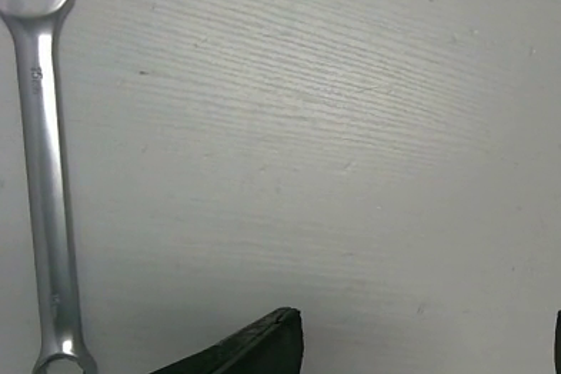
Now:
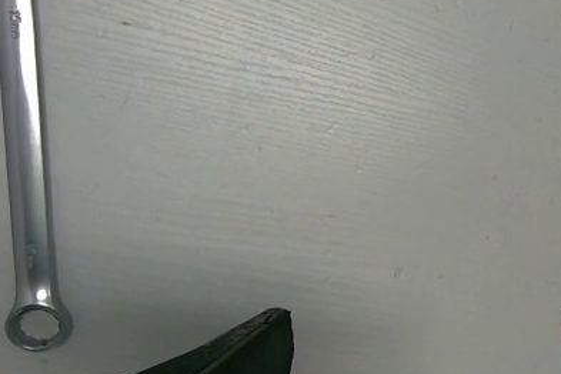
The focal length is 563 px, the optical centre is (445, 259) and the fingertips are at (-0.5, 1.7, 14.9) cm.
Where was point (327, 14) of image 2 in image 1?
[342, 52]
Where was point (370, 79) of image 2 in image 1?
[387, 114]
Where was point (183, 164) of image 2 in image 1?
[202, 209]
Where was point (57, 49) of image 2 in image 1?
[78, 101]
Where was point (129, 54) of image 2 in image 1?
[147, 103]
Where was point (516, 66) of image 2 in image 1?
[537, 93]
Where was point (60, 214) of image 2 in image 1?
[83, 264]
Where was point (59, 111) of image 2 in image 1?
[80, 163]
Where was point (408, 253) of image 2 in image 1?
[431, 288]
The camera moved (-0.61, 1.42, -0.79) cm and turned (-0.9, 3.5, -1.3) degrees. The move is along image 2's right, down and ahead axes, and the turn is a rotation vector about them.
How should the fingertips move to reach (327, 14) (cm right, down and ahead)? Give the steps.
Match in image 1: (342, 52)
Lens distortion: small
With the camera's turn undone = (342, 52) rotated by (0.9, -3.5, 1.3) degrees = (310, 36)
Shift in y = 36 - 14 = 22 px
Pixels from centre = 36 - 259 = -223 px
Depth = (focal length * move down - pixels from centre * move ahead) / shift = (563 * 1.42 - (-223) * (-0.79)) / 22 = (799.46 - 176.17) / 22 = 623.29 / 22 = 28.3 cm
Right of the camera = (x - centre x) * depth / focal length = (327 - 445) * 28.3 / 563 = -5.9 cm
Down from the camera = (y - centre y) * depth / focal length = (14 - 259) * 28.3 / 563 = -12.3 cm
Offset = (right, down, depth) - fingertips = (-5.9, -12.3, 28.3) - (-0.5, 1.7, 14.9) = (-5.4, -14.0, 13.4) cm
If I closed now, would that point be between the fingertips? no
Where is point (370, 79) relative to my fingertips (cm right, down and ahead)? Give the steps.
Match in image 1: (387, 114)
Lens distortion: small
With the camera's turn undone = (387, 114) rotated by (0.9, -3.5, 1.3) degrees = (355, 102)
Shift in y = 102 - 79 = 23 px
Pixels from centre = 102 - 259 = -157 px
Depth = (focal length * move down - pixels from centre * move ahead) / shift = (563 * 1.42 - (-157) * (-0.79)) / 23 = (799.46 - 124.03) / 23 = 675.43 / 23 = 29.4 cm
Right of the camera = (x - centre x) * depth / focal length = (370 - 445) * 29.4 / 563 = -3.9 cm
Down from the camera = (y - centre y) * depth / focal length = (79 - 259) * 29.4 / 563 = -9.4 cm
Offset = (right, down, depth) - fingertips = (-3.9, -9.4, 29.4) - (-0.5, 1.7, 14.9) = (-3.4, -11.1, 14.5) cm
If I closed now, would that point be between the fingertips? no
